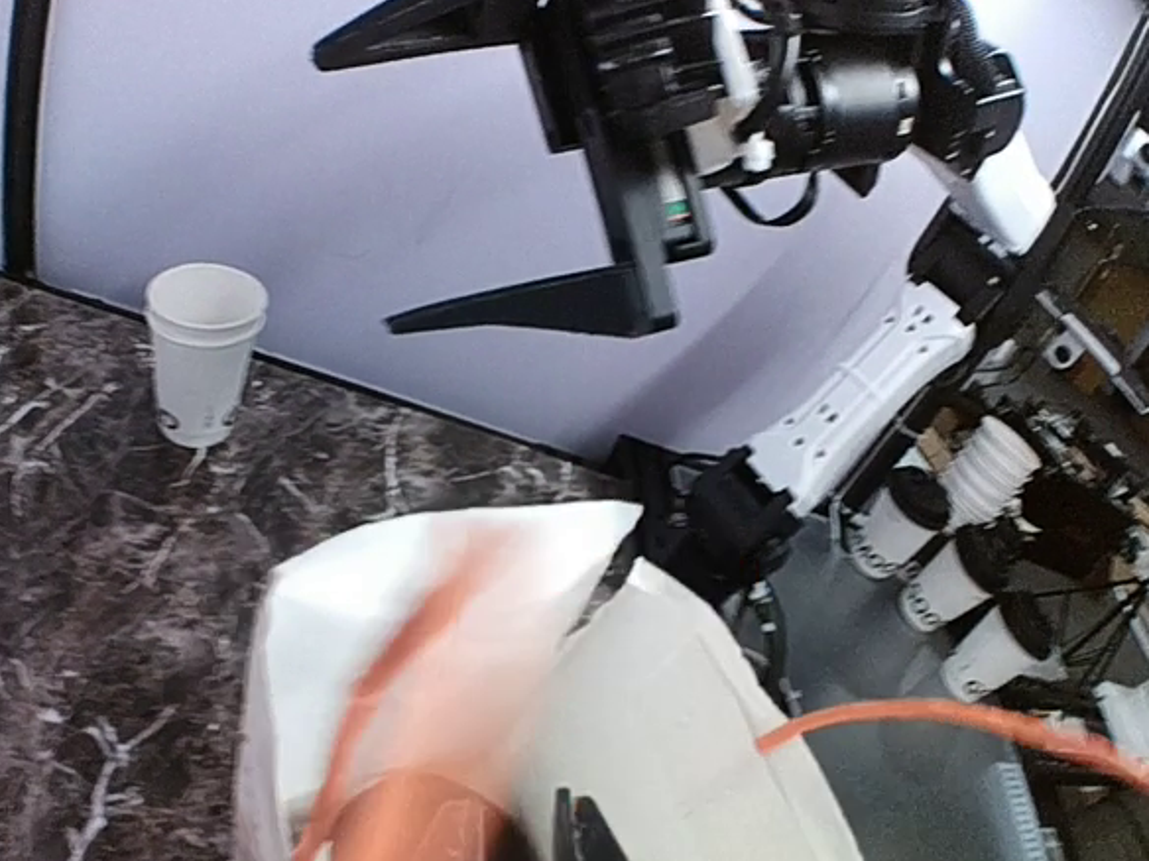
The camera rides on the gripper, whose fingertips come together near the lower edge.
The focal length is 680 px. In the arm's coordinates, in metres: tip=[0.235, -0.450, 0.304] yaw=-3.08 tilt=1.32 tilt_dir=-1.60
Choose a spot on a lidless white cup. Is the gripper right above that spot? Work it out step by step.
Lidless white cup: at (207, 307)
Where the gripper would land: below the image
Error right in the image ≈ -0.172 m
Error up in the image ≈ 0.376 m
Image right, in the arm's axes = (cos(yaw), sin(yaw)) = (cos(-3.08), sin(-3.08)) = (-0.998, -0.062)
Image up, in the arm's axes = (-sin(yaw), cos(yaw)) = (0.062, -0.998)
Move = error right · image right + error up · image up = -0.172 · (-0.998, -0.062) + 0.376 · (0.062, -0.998) = (0.195, -0.365) m
New position = tip + move = (0.235, -0.450) + (0.195, -0.365) = (0.430, -0.815) m
Distance to move = √(0.195² + (-0.365)²) = 0.414 m
Lined up (within 0.02 m)? 0.414 ≥ 0.02, so no
